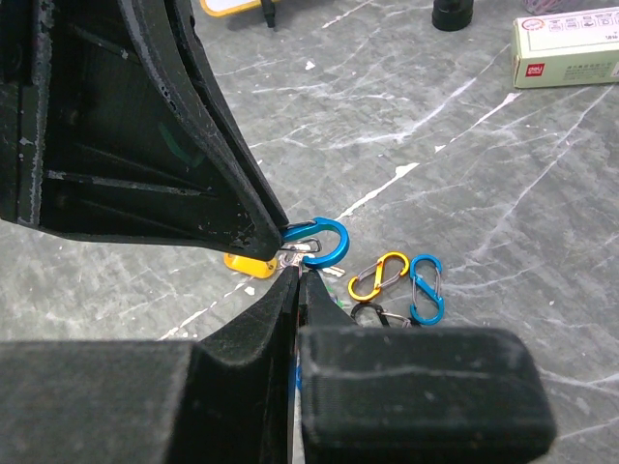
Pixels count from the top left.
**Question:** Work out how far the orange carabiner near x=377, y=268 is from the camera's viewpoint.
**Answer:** The image puts the orange carabiner near x=377, y=268 at a depth of 28.4 centimeters.

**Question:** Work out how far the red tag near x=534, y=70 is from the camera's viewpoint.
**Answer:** The image puts the red tag near x=534, y=70 at a depth of 32.2 centimeters.

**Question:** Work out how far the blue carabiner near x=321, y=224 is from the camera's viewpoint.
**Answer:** The image puts the blue carabiner near x=321, y=224 at a depth of 15.5 centimeters.

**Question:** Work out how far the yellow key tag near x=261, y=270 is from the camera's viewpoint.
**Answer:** The image puts the yellow key tag near x=261, y=270 at a depth of 30.5 centimeters.

